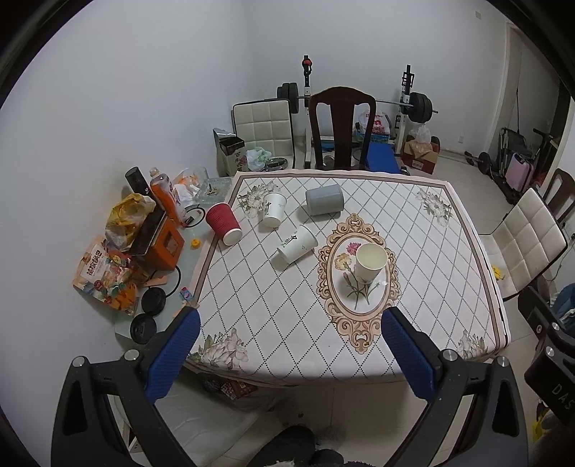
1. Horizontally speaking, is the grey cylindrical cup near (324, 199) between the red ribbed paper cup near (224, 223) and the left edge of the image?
no
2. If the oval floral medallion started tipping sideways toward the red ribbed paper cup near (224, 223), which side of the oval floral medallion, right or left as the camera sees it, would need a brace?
left
